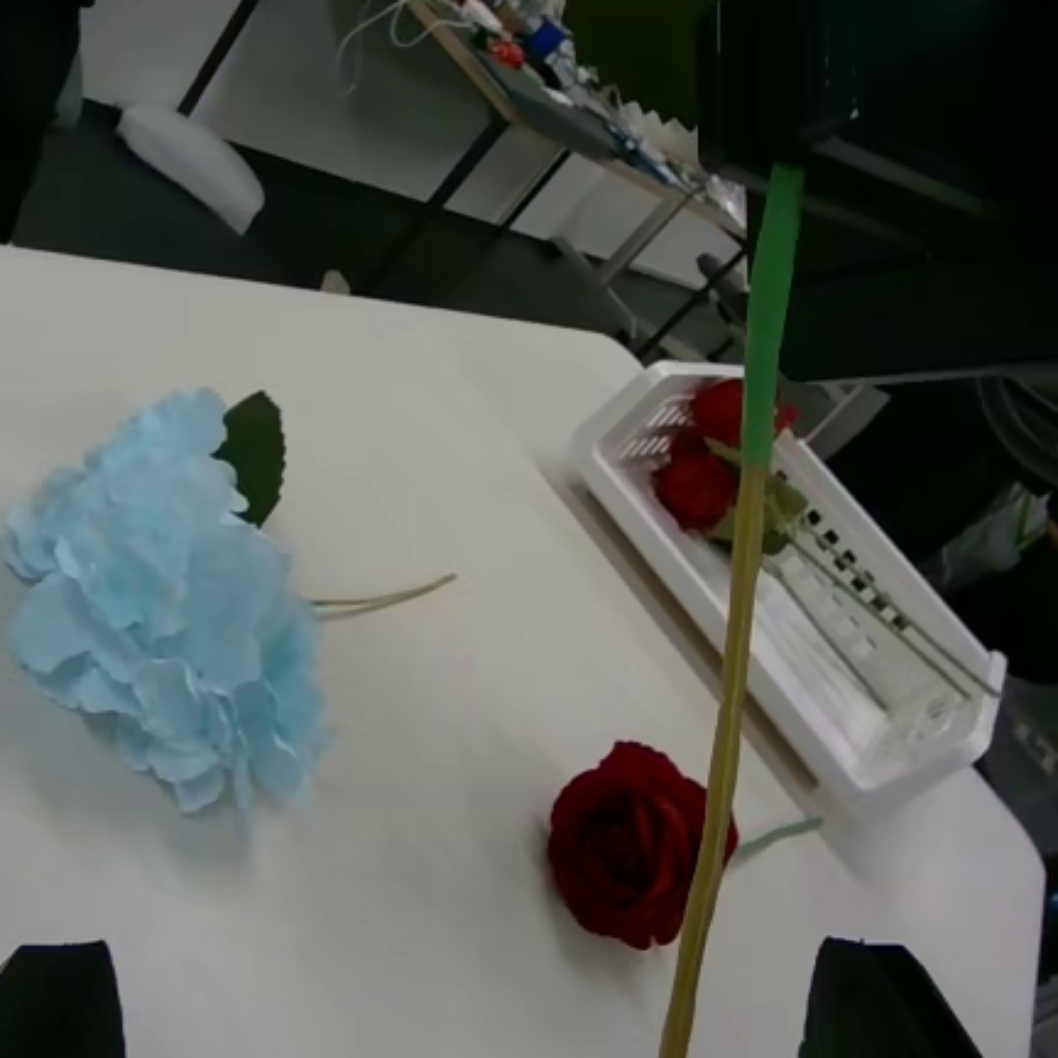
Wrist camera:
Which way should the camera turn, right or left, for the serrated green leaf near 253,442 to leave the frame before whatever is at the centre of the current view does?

right

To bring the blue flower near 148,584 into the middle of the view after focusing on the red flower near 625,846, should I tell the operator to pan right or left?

left

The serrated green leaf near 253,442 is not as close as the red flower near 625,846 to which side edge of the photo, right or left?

right

